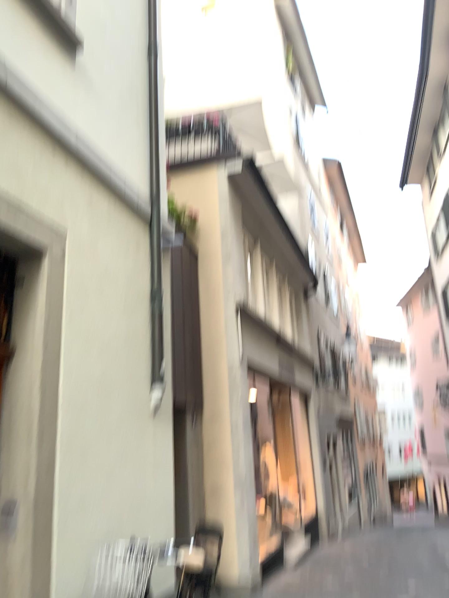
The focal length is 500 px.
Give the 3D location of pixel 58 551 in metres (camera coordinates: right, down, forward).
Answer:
(-0.94, 1.43, 2.82)

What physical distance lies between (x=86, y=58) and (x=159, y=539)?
3935mm

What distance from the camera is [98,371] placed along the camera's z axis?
3529mm

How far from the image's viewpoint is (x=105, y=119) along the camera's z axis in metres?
4.22

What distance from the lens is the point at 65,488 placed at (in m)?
2.99

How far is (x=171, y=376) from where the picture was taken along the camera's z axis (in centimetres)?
467

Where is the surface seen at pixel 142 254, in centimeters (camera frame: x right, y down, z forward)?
(-77, -40, 464)

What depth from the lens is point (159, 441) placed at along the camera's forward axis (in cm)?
436

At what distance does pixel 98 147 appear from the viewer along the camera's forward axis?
13.2ft

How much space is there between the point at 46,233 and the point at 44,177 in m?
0.37

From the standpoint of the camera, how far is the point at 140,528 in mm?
3799

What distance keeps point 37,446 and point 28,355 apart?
1.76 feet

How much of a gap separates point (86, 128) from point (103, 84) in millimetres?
637

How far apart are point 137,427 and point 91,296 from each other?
116 cm

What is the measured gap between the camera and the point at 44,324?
121 inches

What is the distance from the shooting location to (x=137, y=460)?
392 centimetres

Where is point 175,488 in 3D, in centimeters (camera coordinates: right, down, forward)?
(-44, 169, 442)
